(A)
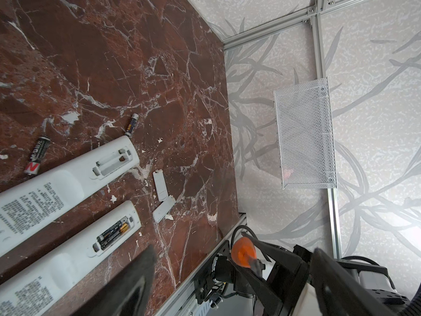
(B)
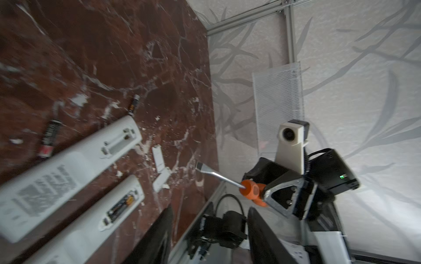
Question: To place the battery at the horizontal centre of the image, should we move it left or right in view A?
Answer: right

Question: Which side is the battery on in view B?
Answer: left

